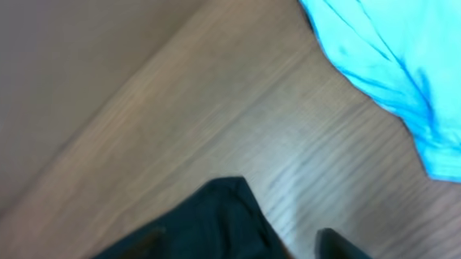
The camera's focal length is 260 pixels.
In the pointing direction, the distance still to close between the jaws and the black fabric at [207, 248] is 0.160 m.
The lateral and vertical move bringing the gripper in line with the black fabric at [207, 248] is 0.042 m left and 0.169 m down.
